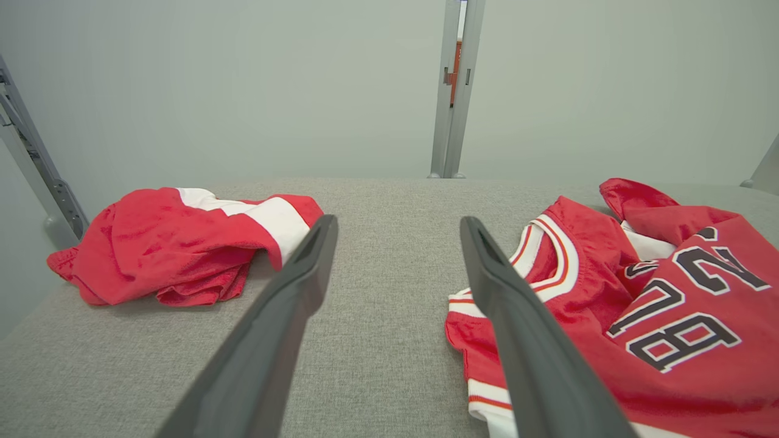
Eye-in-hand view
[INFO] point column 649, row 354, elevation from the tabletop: 1.6 cm
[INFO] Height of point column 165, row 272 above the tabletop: 3.9 cm
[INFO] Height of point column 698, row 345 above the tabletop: 2.4 cm
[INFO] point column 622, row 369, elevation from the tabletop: 2.6 cm
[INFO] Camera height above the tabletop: 20.2 cm
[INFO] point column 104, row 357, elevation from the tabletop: 0.0 cm
